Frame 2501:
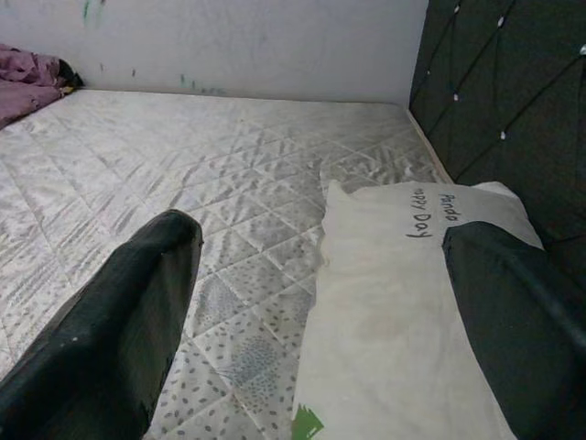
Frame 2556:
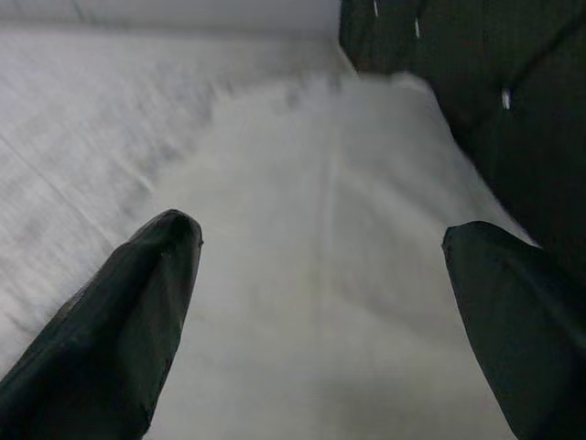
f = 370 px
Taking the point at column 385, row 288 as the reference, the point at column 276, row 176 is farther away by 8.2 cm.
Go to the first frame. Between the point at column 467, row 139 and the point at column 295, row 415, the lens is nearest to the point at column 295, row 415.
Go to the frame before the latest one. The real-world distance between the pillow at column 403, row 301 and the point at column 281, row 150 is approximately 71.5 cm.
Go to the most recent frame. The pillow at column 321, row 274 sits 20.3 cm from the camera.
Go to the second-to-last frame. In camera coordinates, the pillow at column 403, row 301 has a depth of 39.8 cm.
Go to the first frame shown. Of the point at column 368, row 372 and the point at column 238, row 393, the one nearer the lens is the point at column 368, row 372.
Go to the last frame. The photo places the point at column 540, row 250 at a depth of 7.9 cm.
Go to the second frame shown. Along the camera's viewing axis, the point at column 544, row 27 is 32.5 cm out.
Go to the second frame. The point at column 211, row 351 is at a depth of 18.6 cm.
